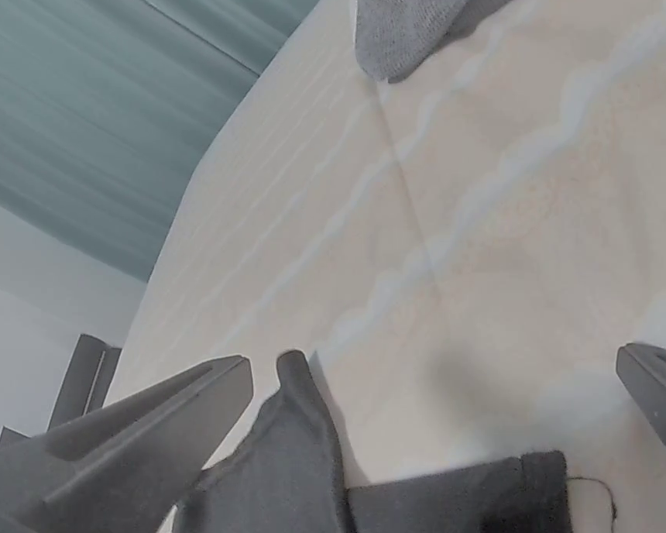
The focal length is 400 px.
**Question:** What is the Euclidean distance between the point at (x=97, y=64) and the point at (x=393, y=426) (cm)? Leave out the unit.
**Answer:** 178.3

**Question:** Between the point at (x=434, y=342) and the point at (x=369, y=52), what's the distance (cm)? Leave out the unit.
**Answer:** 21.0

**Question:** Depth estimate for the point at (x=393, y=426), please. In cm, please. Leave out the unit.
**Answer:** 13.8

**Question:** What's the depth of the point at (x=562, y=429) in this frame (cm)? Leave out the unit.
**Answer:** 8.7

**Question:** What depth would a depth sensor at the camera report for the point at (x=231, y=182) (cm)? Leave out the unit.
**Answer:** 60.1

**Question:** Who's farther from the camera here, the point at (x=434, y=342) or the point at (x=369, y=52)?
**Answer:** point at (x=369, y=52)

